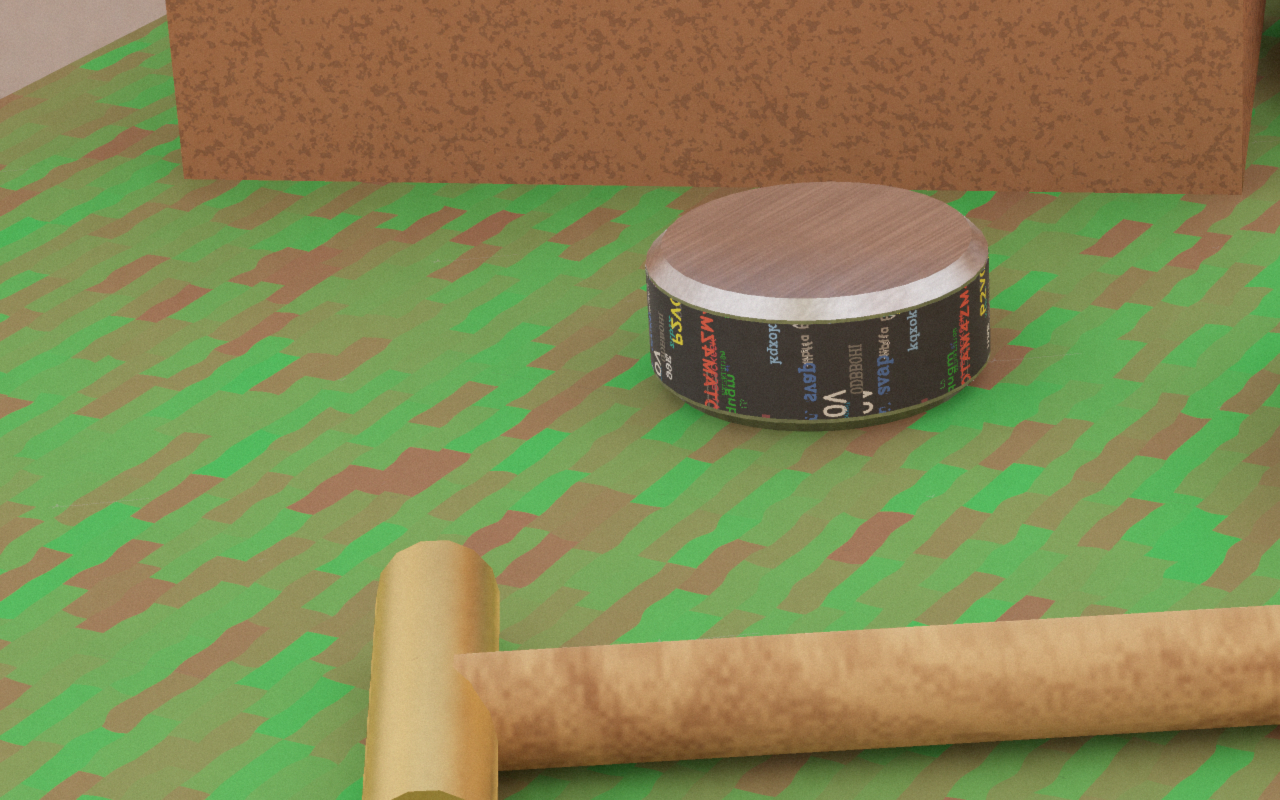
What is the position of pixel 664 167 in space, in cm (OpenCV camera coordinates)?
(0.7, -6.5, 115.5)

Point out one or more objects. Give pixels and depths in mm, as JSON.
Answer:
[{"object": "can", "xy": [818, 306], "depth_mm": 987}]

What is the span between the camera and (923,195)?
3.429 feet

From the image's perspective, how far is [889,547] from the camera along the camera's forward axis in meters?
0.942

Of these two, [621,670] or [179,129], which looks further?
[179,129]

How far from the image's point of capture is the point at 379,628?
875mm

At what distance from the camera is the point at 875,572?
0.931 m

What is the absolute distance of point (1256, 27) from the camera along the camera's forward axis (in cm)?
120.3

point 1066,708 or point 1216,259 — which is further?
point 1216,259

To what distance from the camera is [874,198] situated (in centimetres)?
104.5

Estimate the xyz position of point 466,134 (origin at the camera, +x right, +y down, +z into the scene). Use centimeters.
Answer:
(-4.9, -7.5, 116.2)

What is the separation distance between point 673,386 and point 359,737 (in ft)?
0.573

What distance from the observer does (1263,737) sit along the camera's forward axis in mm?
853

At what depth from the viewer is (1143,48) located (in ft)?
3.662

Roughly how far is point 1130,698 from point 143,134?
0.472 m

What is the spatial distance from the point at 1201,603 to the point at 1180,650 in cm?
6.9

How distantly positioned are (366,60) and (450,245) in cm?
6.7
